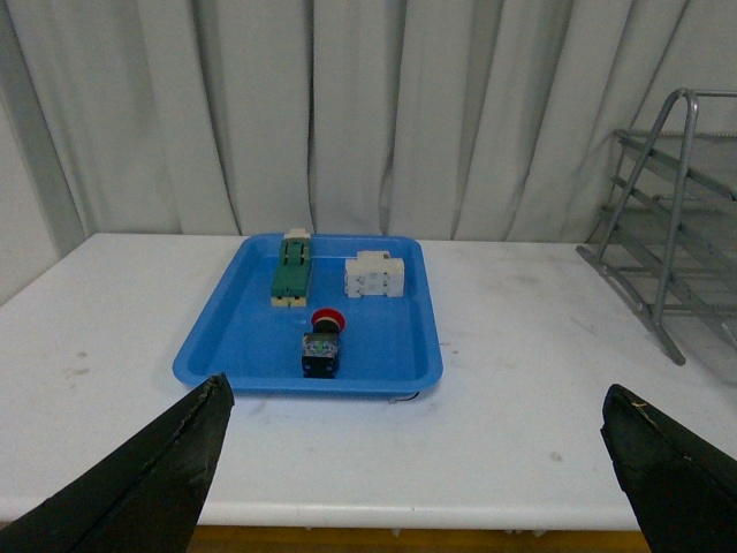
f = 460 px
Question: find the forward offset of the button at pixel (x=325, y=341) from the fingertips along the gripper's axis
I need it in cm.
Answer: 31.1 cm

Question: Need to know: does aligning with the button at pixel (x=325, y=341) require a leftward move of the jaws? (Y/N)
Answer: Y

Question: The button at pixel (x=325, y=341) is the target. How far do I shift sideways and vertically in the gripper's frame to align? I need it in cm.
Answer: left: 5.3 cm, then down: 22.6 cm

